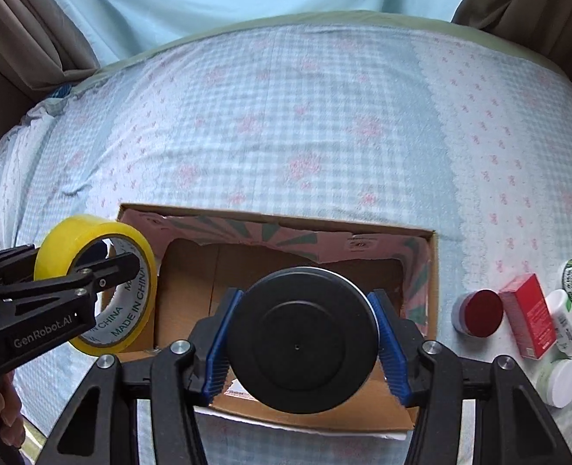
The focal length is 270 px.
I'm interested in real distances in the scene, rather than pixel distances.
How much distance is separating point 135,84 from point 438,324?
715mm

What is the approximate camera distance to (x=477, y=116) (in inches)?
11.91

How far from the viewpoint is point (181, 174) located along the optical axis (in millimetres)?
367

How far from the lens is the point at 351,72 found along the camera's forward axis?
1.189 feet

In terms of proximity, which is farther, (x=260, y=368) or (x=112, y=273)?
(x=112, y=273)

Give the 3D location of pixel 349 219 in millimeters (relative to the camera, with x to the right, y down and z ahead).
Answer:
(72, -15, 302)

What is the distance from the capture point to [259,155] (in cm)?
34.9

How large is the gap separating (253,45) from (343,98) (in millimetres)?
230

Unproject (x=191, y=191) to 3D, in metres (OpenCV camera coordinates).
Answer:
(-0.132, -0.056, 0.354)

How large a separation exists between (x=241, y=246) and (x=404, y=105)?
30.3 centimetres

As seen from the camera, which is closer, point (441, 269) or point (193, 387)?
point (193, 387)

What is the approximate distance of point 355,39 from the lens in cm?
38.2

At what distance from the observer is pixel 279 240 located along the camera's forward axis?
259 mm

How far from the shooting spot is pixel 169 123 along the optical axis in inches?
15.95

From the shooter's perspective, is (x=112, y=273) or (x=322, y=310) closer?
(x=322, y=310)

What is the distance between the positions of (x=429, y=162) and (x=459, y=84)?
187 millimetres

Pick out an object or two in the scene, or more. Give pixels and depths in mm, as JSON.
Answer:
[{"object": "black-lidded jar", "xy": [303, 334], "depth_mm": 79}, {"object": "open cardboard box", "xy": [432, 278], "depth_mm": 181}, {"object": "yellow tape roll", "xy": [129, 308], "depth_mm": 218}]

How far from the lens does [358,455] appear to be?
8.77 inches
